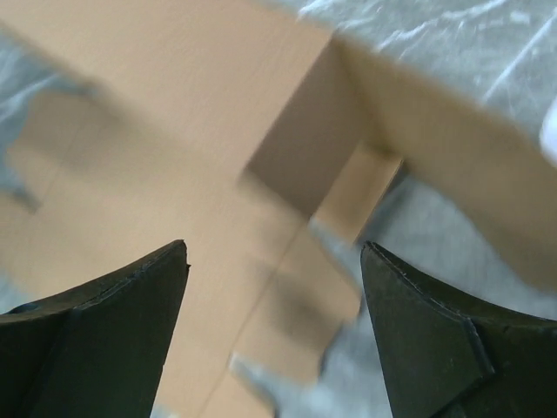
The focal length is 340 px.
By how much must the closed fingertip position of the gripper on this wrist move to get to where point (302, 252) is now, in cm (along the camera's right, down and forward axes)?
(1.5, 0.6, 3.7)

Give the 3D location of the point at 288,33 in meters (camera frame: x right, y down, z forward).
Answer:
(0.001, -0.049, 0.097)

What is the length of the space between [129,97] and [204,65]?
0.028 metres

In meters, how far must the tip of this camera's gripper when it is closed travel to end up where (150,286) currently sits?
0.056

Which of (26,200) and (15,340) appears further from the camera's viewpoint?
(26,200)

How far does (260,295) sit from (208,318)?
36mm

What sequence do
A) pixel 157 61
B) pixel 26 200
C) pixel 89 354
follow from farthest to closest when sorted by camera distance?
pixel 26 200 > pixel 157 61 > pixel 89 354

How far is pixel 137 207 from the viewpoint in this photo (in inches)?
8.70

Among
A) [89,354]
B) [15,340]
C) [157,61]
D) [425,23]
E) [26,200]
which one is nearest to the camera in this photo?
[15,340]

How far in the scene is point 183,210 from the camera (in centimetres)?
21.0

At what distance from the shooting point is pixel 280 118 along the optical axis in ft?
0.316

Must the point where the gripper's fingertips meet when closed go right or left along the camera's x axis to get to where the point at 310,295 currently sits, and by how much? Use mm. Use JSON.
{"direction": "right", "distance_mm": 19}

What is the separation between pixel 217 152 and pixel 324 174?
50mm

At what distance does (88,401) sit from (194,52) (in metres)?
0.098

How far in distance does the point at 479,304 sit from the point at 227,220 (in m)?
0.145

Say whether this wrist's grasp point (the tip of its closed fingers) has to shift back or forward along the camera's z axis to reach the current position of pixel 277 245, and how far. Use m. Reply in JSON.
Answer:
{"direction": "forward", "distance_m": 0.041}

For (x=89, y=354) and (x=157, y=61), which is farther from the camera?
(x=157, y=61)

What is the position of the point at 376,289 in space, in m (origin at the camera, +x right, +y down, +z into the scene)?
(0.033, 0.030, 0.125)

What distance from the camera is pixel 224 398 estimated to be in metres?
0.194

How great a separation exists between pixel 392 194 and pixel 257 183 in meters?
0.094

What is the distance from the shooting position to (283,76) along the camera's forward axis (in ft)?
0.315

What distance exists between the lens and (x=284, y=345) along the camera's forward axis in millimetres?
186

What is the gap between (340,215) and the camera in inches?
7.12

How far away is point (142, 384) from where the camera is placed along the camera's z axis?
10.4 cm

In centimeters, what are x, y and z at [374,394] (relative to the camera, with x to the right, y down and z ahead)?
(4.5, 9.4, 17.0)

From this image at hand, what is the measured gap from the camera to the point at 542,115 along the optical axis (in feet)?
0.511

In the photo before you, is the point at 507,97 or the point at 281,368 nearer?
the point at 507,97
